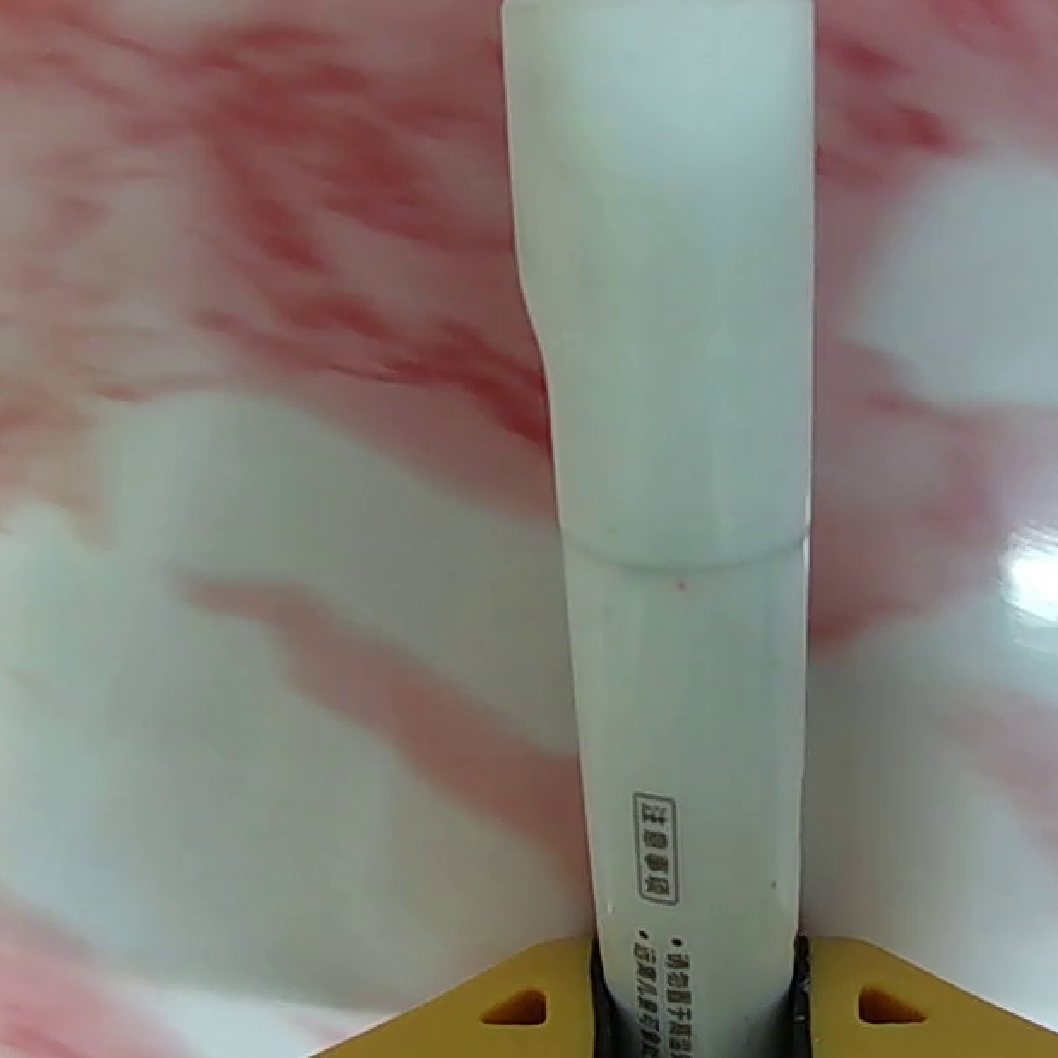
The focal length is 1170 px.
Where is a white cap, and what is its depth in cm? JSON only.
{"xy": [658, 100], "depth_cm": 5.5}
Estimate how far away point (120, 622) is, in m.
0.08
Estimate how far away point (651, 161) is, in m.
0.06
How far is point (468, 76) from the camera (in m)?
0.07
